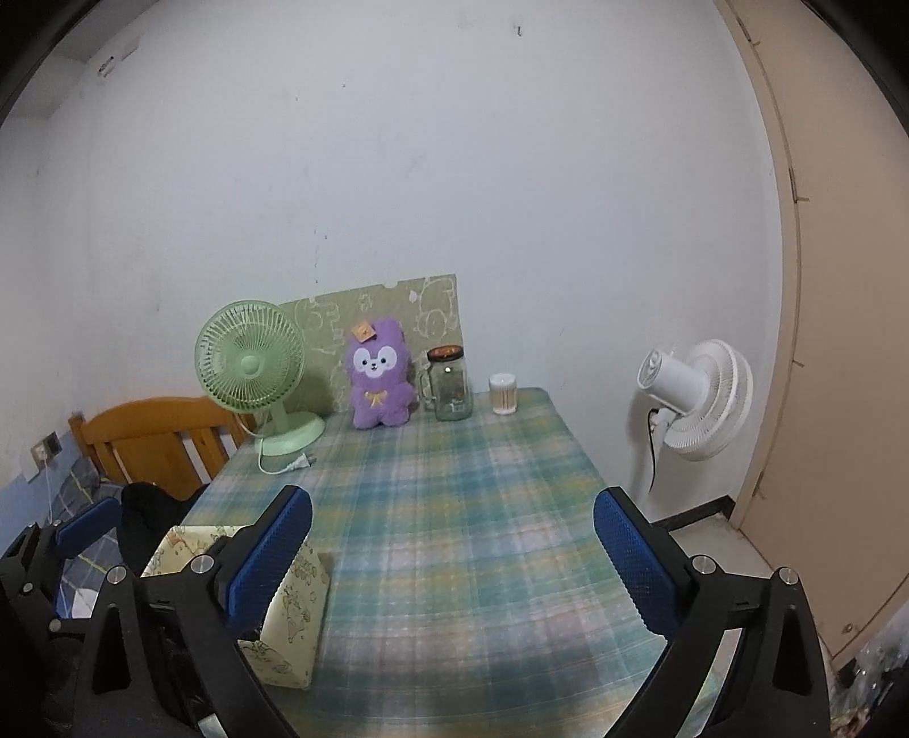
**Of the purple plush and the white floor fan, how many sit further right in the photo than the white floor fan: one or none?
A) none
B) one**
A) none

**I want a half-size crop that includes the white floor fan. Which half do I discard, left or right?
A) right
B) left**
B) left

